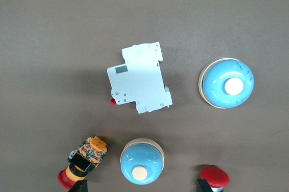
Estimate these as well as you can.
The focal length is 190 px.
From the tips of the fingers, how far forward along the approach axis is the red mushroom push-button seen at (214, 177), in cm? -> 8.0cm
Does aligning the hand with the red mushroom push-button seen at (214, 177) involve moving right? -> Yes
